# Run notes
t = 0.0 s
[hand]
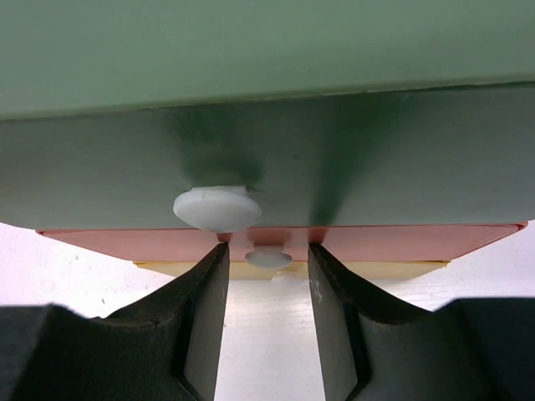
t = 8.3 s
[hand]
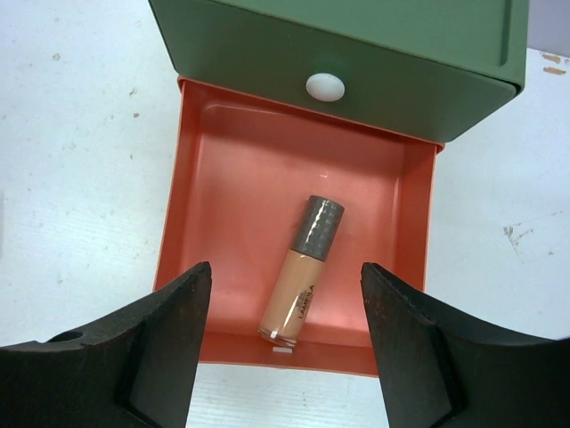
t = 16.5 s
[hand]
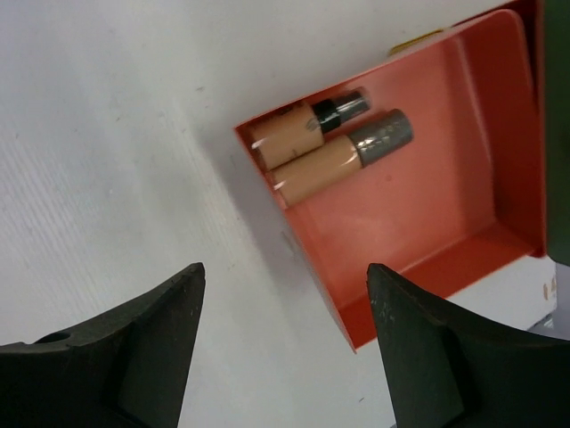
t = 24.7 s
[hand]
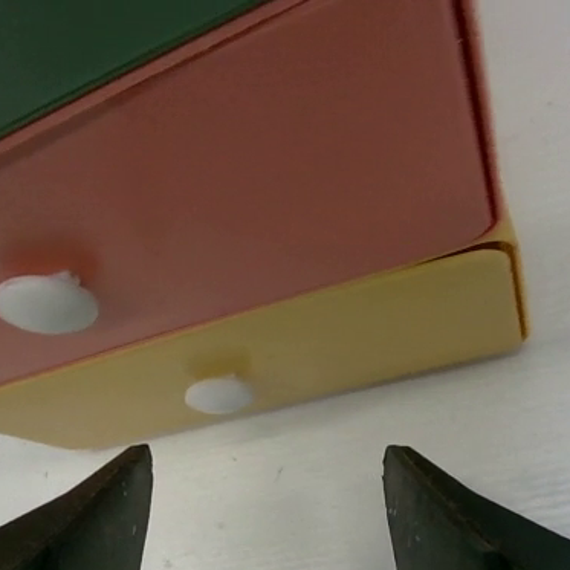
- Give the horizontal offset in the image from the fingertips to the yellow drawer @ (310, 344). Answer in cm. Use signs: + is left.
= -1.4
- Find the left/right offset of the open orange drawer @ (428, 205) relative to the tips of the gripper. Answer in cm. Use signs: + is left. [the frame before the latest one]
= -12.5
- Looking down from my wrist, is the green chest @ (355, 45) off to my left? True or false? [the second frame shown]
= False.
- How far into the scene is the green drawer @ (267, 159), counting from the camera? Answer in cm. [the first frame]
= 7.3
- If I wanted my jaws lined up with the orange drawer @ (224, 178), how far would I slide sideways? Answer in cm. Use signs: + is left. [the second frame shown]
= 5.1
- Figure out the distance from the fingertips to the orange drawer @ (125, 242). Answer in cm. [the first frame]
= 6.2
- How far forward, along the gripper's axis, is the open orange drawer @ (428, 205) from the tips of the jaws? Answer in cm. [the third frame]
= 13.0
